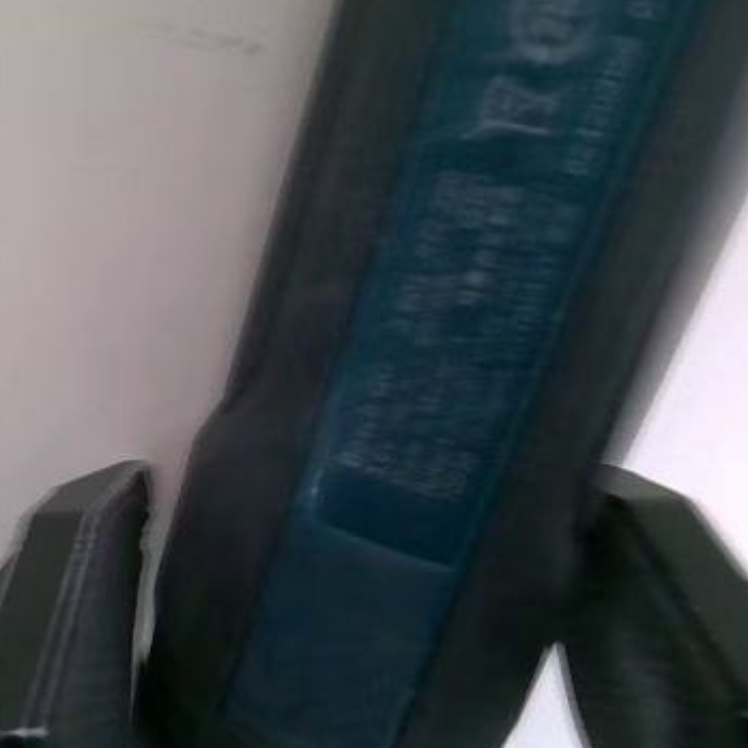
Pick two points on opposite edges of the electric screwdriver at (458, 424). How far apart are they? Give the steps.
Actual size ≈ 3.4 cm
Endpoints: (239, 351), (594, 470)
Size in the image = √((594 - 239)² + (470 - 351)²) = 374 px
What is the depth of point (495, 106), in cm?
6.4
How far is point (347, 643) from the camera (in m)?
0.07
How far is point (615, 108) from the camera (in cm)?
6.3
